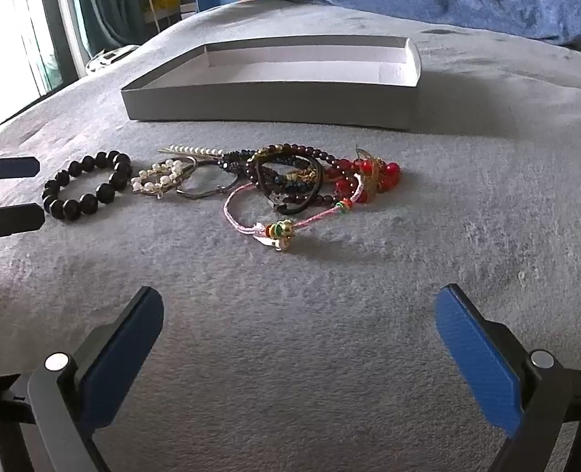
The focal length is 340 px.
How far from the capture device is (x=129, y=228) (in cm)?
19.2

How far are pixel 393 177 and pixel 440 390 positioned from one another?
132 millimetres

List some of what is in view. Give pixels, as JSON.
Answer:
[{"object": "pink cord bracelet", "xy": [284, 216]}, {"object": "black bracelet", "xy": [86, 192]}]

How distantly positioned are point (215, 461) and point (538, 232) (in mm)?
193

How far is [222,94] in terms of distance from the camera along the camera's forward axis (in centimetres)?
27.0

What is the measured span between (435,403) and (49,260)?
0.219 m

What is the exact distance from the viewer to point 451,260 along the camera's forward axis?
15.3cm

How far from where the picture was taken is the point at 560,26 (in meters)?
0.528

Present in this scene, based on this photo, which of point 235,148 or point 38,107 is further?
point 38,107

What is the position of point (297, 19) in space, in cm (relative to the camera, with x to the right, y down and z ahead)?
(1.4, -51.5, 69.2)

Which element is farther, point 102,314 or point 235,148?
point 235,148

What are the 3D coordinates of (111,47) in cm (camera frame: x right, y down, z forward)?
(-111.8, -112.1, 162.9)

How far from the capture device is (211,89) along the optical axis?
0.880 feet

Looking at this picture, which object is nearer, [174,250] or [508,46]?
[174,250]

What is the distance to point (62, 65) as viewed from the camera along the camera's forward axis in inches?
63.29

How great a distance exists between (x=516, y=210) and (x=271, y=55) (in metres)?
0.370

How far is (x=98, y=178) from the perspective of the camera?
244mm

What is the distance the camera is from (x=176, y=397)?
0.377ft
